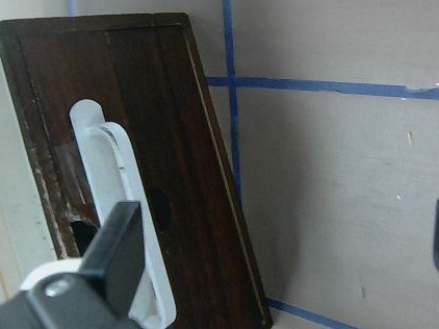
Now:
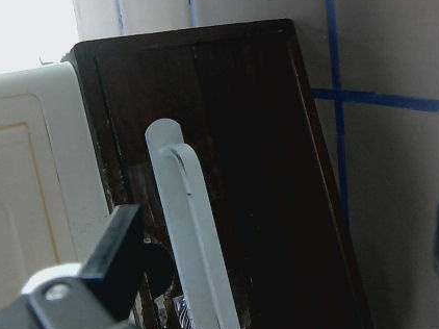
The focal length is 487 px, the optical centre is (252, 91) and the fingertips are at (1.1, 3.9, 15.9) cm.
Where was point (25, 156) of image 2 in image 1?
out of view
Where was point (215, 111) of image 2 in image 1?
[129, 95]
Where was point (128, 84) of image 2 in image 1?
[51, 66]
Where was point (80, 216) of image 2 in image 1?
[11, 196]
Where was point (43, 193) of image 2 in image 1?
out of view
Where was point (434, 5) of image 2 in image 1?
[318, 4]
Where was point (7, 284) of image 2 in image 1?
out of view
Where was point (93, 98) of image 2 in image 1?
[18, 78]
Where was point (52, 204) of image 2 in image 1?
out of view
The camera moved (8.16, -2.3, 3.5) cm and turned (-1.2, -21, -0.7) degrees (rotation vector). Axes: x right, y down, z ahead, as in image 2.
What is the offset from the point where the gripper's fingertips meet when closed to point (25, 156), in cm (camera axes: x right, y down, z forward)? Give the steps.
In image 1: out of view, so can't triangulate
Depth ≈ 31.8 cm
Right of the camera = (x - centre x) × depth / focal length = (25 - 252) × 31.8 / 487 = -14.8 cm
Down from the camera = (y - centre y) × depth / focal length = (156 - 91) × 31.8 / 487 = 4.2 cm
From the fingertips = (right, down, depth) - fingertips = (-14.8, 4.2, 31.8) - (1.1, 3.9, 15.9) = (-15.9, 0.3, 15.9) cm
Between the fingers? no
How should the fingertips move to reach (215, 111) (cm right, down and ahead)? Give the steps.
In image 1: (129, 95)
Lens distortion: small
Without the rotation = (129, 95) rotated by (1.2, 21, 0.7) degrees = (310, 84)
Disparity in x = 310 - 215 = 95 px
Pixels from centre = 310 - 252 = 58 px
Depth = (focal length × move right - pixels from centre × move ahead) / disparity = (487 × 8.16 - 58 × 3.5) / 95 = (3973.92 - 203) / 95 = 3770.92 / 95 = 39.7 cm
Right of the camera = (x - centre x) × depth / focal length = (215 - 252) × 39.7 / 487 = -3.0 cm
Down from the camera = (y - centre y) × depth / focal length = (111 - 91) × 39.7 / 487 = 1.6 cm
From the fingertips = (right, down, depth) - fingertips = (-3.0, 1.6, 39.7) - (1.1, 3.9, 15.9) = (-4.1, -2.3, 23.8) cm
Between the fingers? no
